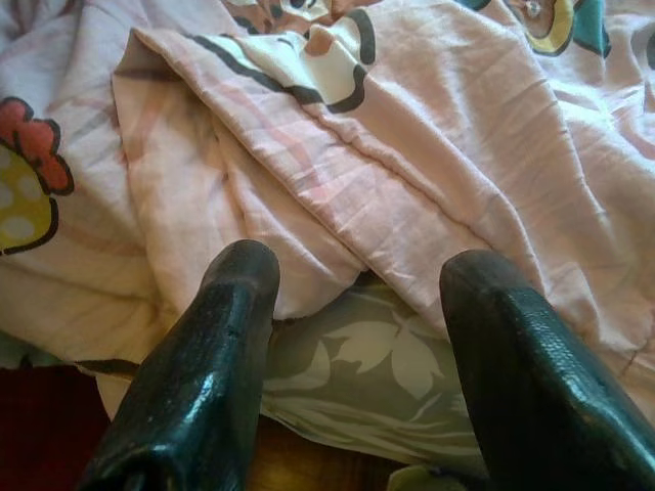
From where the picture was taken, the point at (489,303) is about 7.4 centimeters away.
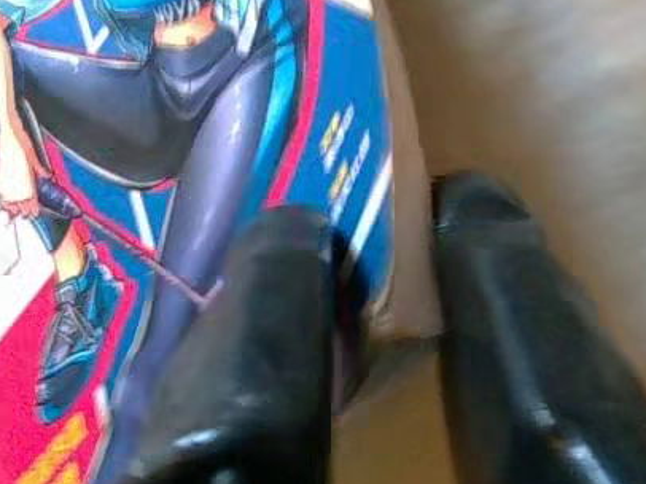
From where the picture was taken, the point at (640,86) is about 10.3 centimeters away.
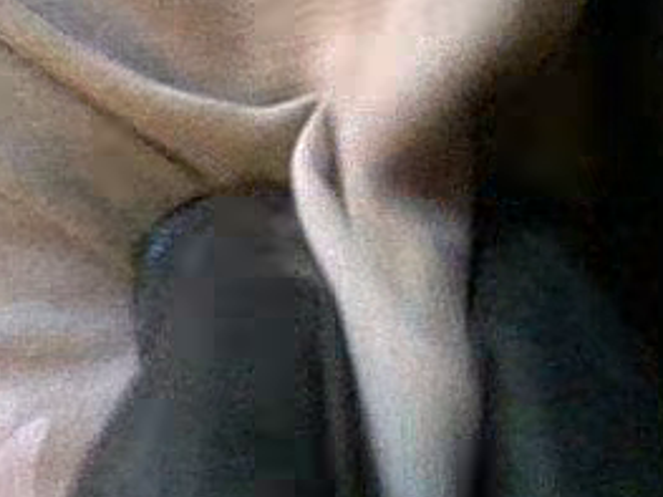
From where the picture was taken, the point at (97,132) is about 8.4 centimeters away.
